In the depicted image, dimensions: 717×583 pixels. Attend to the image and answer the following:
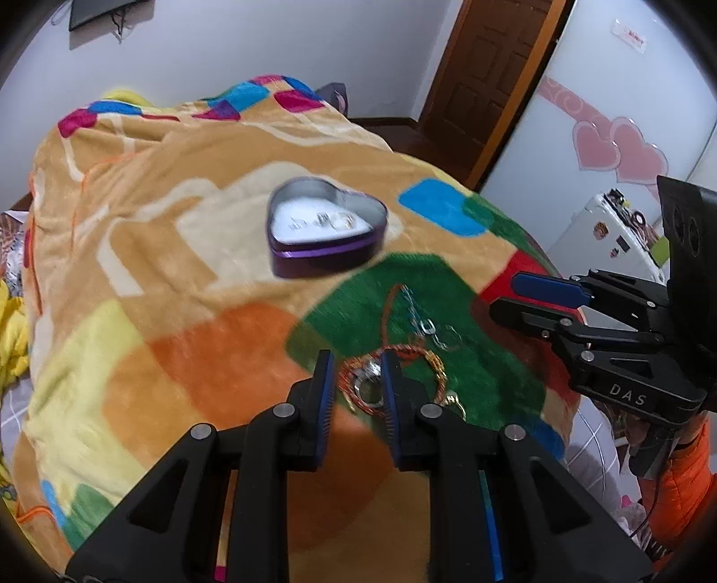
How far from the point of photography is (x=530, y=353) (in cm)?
19.3

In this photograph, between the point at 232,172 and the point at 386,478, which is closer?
the point at 386,478

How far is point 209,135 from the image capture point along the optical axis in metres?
0.259

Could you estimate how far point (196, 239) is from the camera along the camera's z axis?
20.0cm

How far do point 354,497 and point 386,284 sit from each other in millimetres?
149

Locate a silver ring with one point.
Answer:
(369,387)

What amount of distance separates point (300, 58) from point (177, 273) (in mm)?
1536

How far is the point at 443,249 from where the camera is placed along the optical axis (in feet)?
0.799

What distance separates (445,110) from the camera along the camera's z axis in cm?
167.0

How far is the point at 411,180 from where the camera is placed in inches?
12.30

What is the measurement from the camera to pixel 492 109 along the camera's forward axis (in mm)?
1375

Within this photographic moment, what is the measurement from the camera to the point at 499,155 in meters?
1.016

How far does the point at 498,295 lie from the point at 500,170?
1118mm

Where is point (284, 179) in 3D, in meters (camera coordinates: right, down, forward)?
(-0.080, -0.118, 0.271)

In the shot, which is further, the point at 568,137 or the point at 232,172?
the point at 568,137

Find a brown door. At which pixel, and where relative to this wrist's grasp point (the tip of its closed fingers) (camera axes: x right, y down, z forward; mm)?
(489, 76), offset (856, -1437, 1131)

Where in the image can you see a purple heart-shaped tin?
(326, 233)

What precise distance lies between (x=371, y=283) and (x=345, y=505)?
0.152 meters

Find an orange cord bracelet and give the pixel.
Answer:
(411, 350)

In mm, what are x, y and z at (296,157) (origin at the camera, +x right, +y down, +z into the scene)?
(-73, -153, 290)

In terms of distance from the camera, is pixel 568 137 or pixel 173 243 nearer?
pixel 173 243

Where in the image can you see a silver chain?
[424,325]
